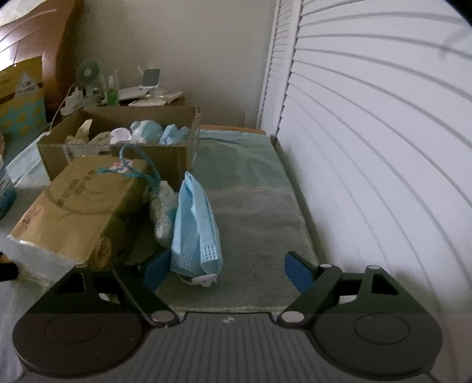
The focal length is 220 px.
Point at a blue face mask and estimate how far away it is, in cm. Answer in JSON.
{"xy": [195, 249], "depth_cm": 13.2}
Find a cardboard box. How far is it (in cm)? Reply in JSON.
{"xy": [81, 218], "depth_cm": 13.6}
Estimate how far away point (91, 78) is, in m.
0.581
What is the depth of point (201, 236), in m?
0.134
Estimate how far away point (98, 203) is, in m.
0.150
